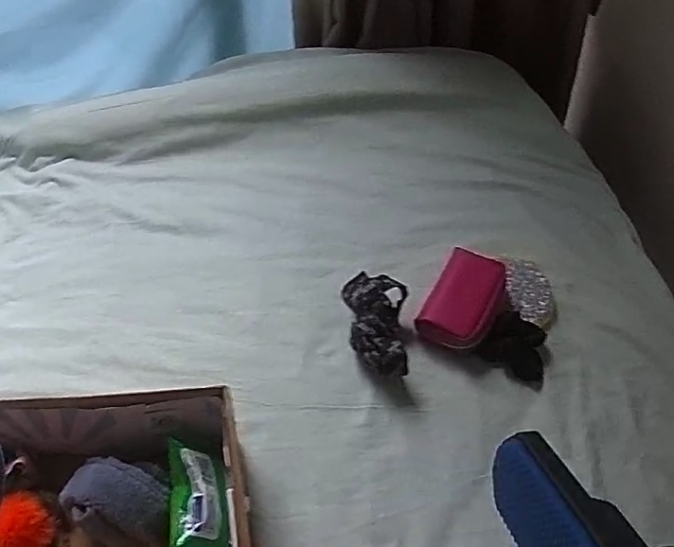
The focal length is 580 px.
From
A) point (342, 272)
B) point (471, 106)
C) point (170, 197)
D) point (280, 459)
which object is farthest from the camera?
point (471, 106)

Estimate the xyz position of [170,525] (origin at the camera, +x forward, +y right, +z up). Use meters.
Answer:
(0.424, -0.128, -0.203)

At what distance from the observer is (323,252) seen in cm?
66.7

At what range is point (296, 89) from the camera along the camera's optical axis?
0.810m

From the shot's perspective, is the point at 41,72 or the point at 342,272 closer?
the point at 342,272

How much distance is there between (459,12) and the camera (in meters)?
0.945

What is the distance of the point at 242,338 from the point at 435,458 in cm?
22.8

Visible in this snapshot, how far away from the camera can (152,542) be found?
415 millimetres

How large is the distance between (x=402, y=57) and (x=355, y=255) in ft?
1.261

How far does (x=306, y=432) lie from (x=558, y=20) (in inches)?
33.33

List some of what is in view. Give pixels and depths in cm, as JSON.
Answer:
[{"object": "dark patterned scrunchie", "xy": [374, 325], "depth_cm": 55.9}, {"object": "magenta zip pouch", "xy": [459, 304], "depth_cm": 57.2}]

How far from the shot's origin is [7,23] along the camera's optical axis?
91.0 centimetres

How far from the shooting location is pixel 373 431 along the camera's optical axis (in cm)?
53.0

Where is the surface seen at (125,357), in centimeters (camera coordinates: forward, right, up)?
(56.9, -21.6, -8.7)

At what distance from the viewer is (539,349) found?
1.915ft

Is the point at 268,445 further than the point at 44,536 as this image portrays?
Yes

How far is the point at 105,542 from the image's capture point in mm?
403

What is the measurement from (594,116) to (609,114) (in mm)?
49
